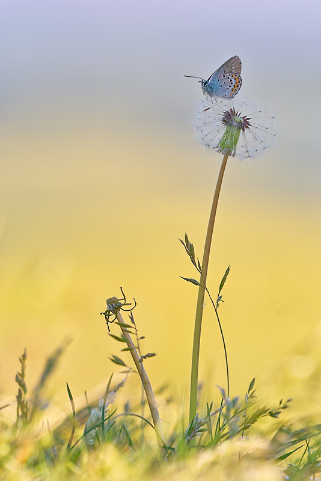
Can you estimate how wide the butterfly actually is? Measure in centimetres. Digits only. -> 1.4
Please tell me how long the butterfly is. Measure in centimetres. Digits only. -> 2.1
